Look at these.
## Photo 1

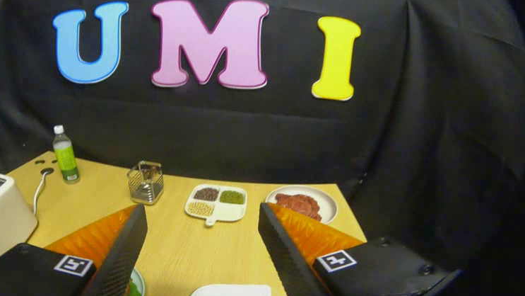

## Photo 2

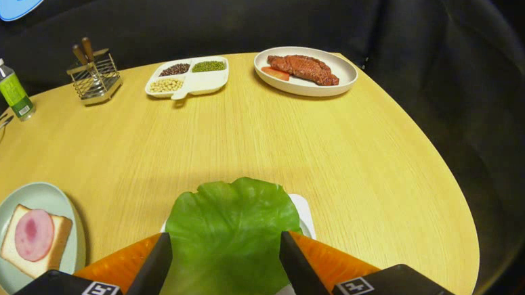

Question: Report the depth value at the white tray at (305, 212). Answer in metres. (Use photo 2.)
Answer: 0.195 m.

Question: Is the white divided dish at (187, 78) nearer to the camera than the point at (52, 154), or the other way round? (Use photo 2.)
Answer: The point at (52, 154).

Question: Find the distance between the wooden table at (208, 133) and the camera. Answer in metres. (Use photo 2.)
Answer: 0.299 m.

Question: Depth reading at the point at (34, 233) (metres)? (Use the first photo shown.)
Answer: 0.324 m.

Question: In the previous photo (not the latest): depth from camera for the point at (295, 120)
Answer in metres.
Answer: 0.779 m.

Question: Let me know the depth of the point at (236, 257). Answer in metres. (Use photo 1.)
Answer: 0.456 m.

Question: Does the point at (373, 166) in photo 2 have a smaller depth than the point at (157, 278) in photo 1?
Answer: Yep.

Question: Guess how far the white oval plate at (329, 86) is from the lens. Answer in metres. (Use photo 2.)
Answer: 0.340 m.

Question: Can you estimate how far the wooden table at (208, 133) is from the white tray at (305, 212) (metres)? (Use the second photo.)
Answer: 0.180 m.

